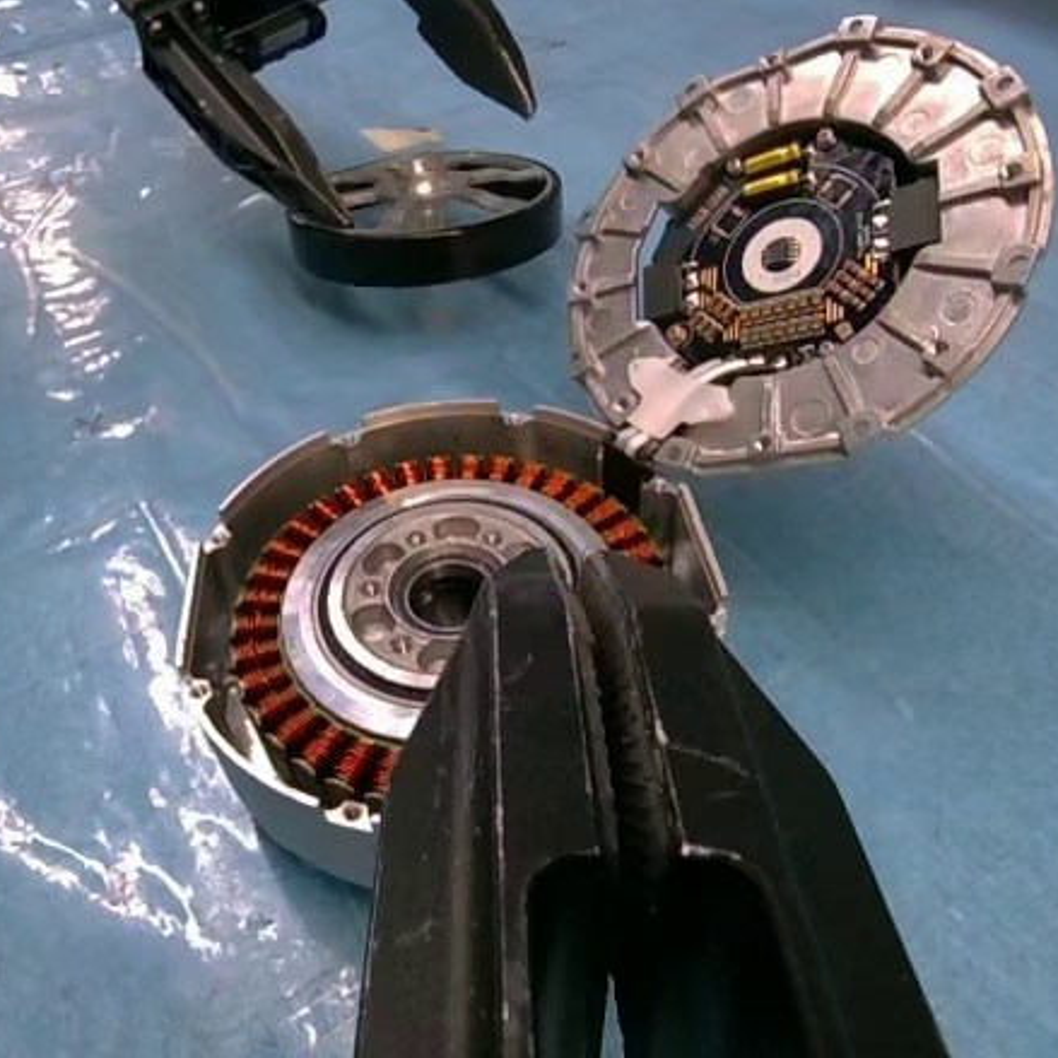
Width-wise, the lid comes in at 9.0cm.
